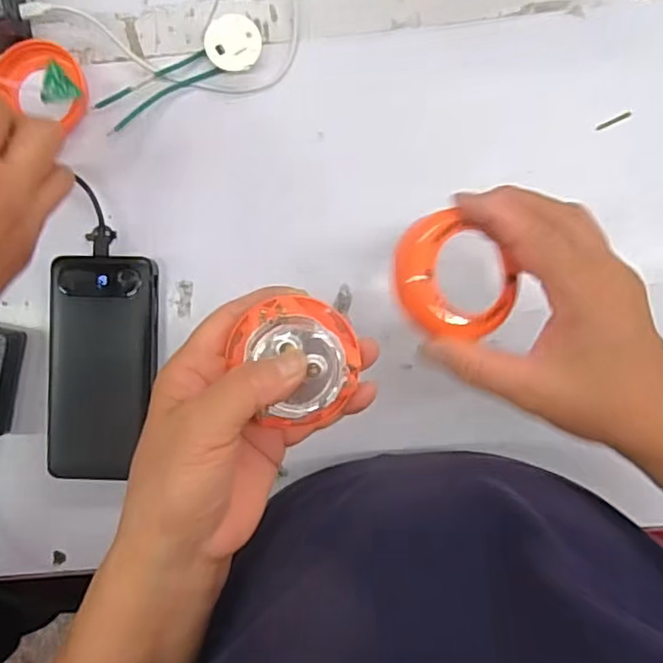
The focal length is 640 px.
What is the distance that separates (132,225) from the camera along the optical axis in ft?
1.50

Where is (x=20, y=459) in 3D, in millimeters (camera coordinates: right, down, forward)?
(-243, 99, 479)

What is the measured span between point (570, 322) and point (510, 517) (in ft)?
0.30

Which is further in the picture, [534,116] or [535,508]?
[534,116]

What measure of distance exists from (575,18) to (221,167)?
10.80 inches

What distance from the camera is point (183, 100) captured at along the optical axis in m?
0.45

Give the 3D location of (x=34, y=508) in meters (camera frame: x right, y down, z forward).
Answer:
(-0.234, 0.138, 0.483)

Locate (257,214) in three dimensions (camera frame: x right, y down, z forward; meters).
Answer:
(-0.056, -0.086, 0.461)

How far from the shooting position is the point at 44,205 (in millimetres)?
325

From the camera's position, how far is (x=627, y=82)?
464 mm

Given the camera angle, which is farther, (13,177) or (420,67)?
(420,67)

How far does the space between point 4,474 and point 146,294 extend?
0.18 meters

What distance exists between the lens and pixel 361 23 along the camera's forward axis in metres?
0.46

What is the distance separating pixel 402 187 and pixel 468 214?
0.16 metres

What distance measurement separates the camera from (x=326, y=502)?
337 millimetres

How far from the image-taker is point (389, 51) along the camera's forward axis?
460 mm

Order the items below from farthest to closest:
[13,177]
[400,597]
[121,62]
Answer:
[121,62] > [13,177] > [400,597]

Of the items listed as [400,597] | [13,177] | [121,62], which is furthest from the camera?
[121,62]

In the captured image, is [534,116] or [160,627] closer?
[160,627]

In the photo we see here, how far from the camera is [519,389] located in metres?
0.32

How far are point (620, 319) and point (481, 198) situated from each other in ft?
0.27

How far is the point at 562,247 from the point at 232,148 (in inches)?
10.07

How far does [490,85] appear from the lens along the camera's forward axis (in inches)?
18.16
